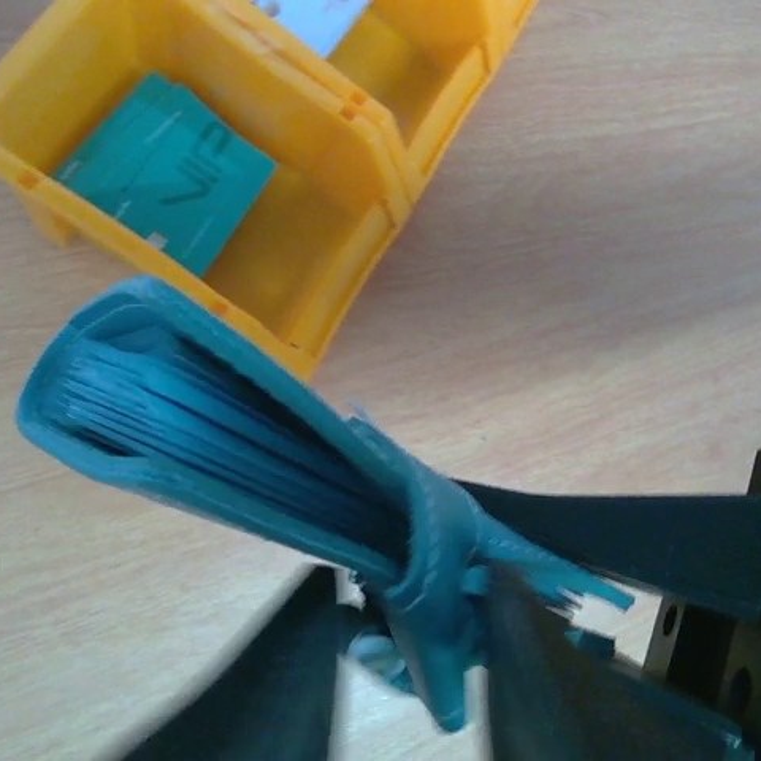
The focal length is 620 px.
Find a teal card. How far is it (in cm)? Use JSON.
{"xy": [167, 172], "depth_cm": 31.9}
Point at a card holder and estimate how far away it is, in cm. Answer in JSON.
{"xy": [206, 430], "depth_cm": 9.1}
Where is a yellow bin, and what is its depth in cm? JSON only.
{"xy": [333, 278], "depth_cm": 32.4}
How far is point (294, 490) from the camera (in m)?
0.095
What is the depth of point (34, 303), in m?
0.310
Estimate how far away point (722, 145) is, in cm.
48.5
